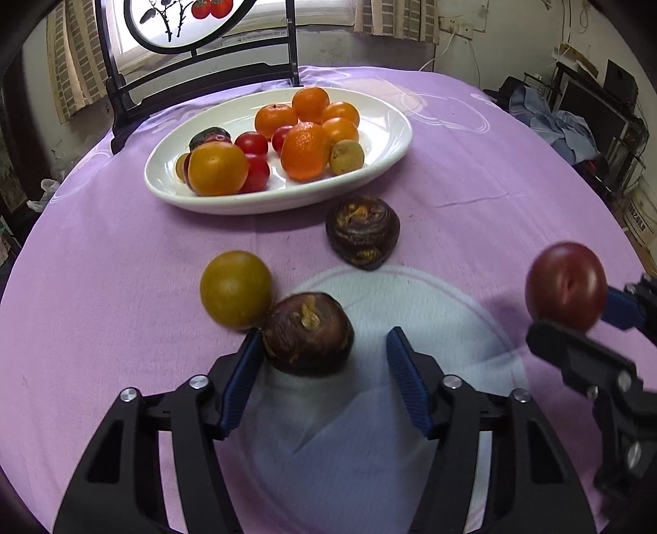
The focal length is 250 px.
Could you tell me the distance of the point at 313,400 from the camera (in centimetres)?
10.6

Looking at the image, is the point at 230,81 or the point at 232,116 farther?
the point at 230,81

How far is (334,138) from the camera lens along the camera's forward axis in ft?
0.58

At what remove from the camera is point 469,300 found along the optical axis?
134 mm

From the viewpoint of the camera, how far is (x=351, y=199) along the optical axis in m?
0.15

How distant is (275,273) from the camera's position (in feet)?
0.48

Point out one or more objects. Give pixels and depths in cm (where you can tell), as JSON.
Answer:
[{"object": "yellow-green round fruit", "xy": [235, 288], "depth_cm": 10.7}, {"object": "white oval plate", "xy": [382, 136], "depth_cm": 22.1}, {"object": "dark brown water chestnut", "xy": [308, 333]}]

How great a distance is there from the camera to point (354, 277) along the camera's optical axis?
0.14 m

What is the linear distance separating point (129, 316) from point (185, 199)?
0.09 meters

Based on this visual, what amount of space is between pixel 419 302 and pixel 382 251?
0.04m

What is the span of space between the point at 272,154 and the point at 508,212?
0.22 meters

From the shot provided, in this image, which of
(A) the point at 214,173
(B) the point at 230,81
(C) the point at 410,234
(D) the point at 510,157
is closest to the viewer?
(A) the point at 214,173

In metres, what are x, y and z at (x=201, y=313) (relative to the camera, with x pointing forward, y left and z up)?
(0.132, 0.071, -0.025)

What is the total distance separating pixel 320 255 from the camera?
153 millimetres

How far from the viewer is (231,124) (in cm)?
25.8

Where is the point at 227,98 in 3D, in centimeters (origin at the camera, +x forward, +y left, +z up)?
(35.0, 17.5, 30.8)

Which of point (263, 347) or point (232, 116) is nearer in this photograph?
point (263, 347)

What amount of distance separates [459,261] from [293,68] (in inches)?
15.18
